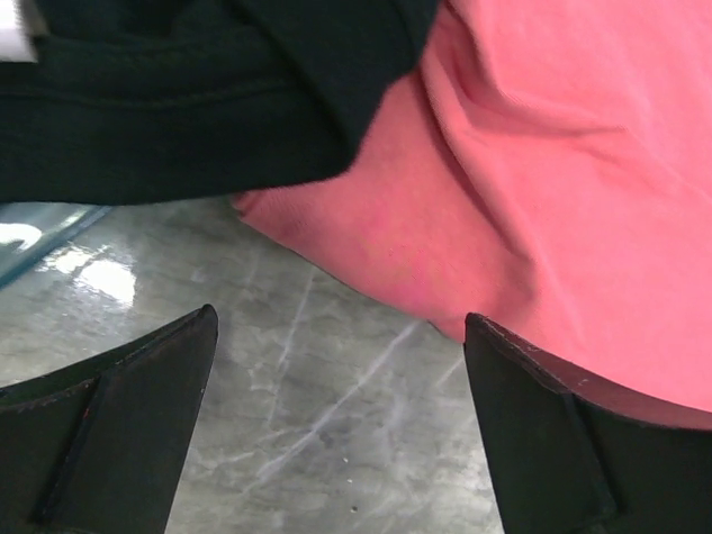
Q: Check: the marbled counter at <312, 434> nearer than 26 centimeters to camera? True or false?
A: True.
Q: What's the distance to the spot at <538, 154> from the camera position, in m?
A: 0.194 meters.
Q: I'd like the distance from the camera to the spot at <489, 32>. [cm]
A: About 17.2 centimeters.
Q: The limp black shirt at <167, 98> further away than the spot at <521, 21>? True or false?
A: False.
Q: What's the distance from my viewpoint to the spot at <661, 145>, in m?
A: 0.211 meters or so.
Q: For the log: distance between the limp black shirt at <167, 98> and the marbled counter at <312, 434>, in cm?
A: Somewhere around 15.3 centimeters.
